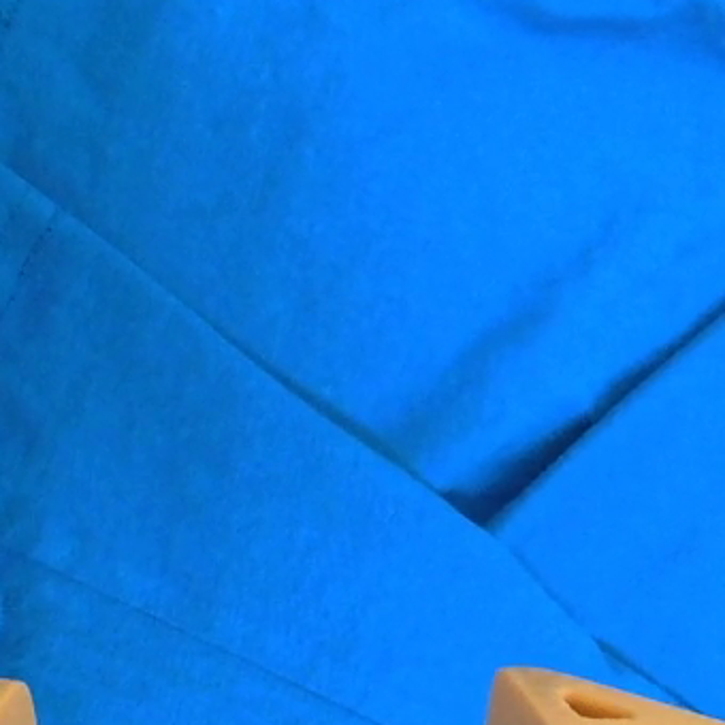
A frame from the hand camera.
Reaching the blue cloth at (320,314) means the fingers travel 2 cm right, 1 cm up and 12 cm forward.
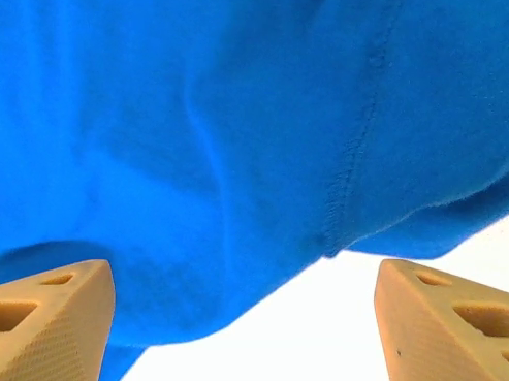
Reaching the blue cloth at (210,89) means the fingers travel 1 cm left, 2 cm up and 7 cm forward.
